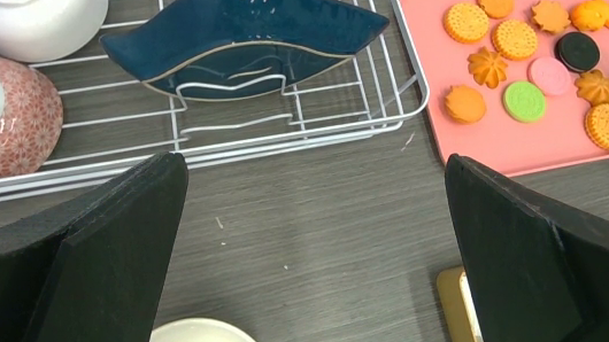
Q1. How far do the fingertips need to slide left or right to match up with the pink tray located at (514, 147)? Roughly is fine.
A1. Right 19 cm

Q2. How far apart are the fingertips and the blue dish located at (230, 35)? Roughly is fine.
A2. About 17 cm

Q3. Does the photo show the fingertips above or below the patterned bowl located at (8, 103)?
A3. Below

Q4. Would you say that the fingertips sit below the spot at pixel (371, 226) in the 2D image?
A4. No

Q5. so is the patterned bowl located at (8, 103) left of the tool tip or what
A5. Yes

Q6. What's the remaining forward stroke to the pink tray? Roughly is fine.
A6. About 17 cm

